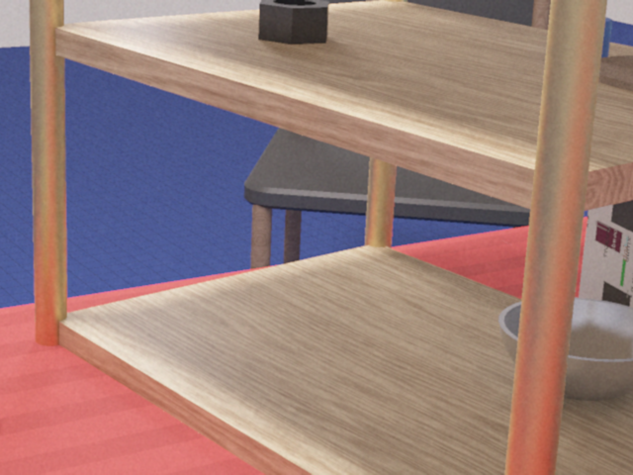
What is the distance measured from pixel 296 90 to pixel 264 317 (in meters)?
0.247

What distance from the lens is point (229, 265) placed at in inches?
116.19

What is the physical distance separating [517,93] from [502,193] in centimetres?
13.6

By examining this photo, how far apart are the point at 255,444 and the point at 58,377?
15.7 cm

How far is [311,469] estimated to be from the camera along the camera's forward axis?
2.158 ft

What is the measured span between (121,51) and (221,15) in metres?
0.135

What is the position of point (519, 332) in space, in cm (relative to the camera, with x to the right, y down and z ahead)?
(7.8, 3.7, 52.2)

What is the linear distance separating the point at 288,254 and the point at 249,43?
1.545 meters

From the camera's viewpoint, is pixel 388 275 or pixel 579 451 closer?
pixel 579 451

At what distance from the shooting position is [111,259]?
2.953 meters

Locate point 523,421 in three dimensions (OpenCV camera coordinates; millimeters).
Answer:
(80, 71, 526)

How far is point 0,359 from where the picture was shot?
0.806m

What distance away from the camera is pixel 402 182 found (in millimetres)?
1918

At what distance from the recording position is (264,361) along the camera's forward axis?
2.565 ft

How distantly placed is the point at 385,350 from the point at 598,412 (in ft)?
0.443

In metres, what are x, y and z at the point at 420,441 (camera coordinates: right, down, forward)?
(0.053, 0.104, 0.692)

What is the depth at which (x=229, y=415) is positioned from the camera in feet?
2.335

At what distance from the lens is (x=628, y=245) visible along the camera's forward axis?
84.4cm

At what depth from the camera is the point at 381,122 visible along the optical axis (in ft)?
1.897
